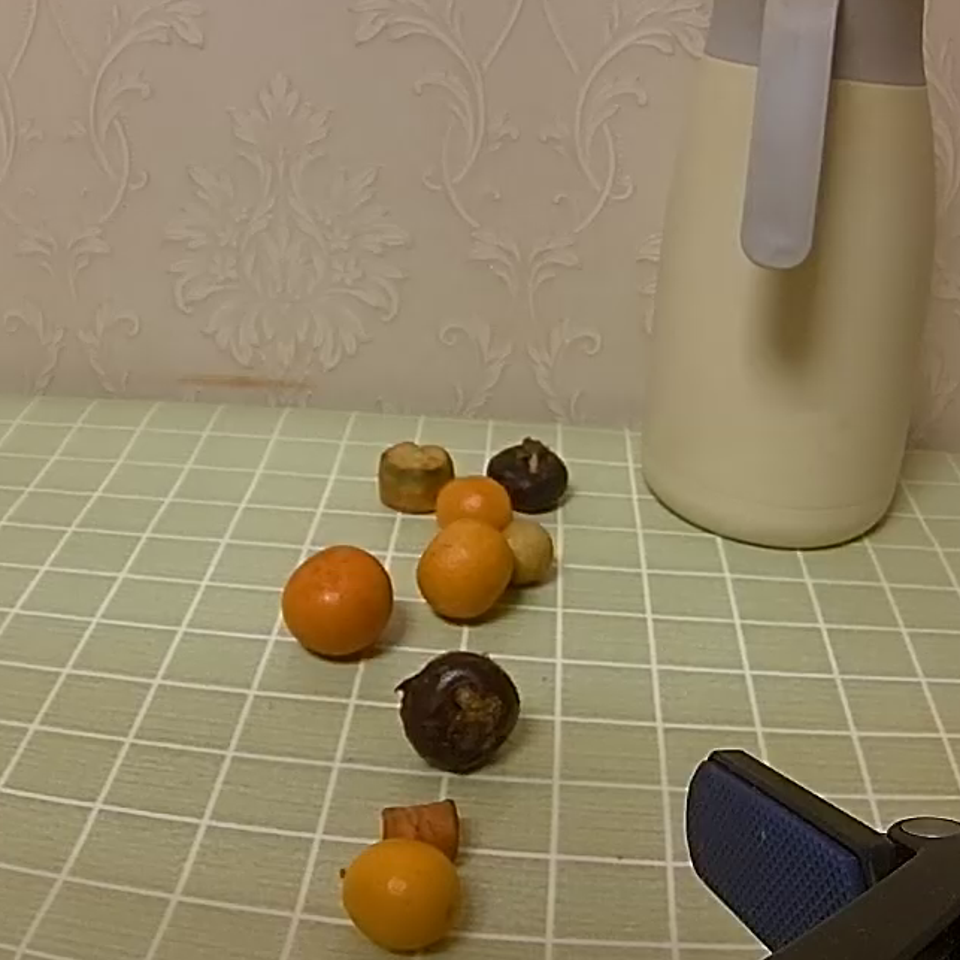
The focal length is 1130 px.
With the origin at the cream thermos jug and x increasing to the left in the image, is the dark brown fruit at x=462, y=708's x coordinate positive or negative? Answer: positive
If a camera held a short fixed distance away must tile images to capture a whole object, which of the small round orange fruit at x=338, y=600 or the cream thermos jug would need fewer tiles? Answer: the small round orange fruit
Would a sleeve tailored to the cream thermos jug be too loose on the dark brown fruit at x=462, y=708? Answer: yes
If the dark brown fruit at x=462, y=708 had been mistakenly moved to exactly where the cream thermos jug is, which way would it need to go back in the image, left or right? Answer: left
